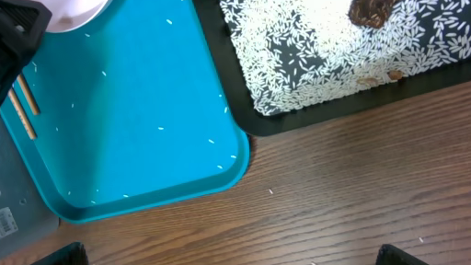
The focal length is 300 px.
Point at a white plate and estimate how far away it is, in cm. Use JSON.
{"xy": [76, 4], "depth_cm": 30.7}
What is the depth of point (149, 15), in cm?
28.9
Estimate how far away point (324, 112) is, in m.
0.258
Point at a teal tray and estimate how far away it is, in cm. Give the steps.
Location: (139, 147)
Endpoints: (83, 26), (156, 206)
Size in the image = sqrt((156 - 83)**2 + (206 - 26)**2) = 194 px
True size ~ 21.0 cm
Distance = focal length * true size / size in the image = 300 * 21.0 / 194 = 32.5 cm
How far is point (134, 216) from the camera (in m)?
0.381
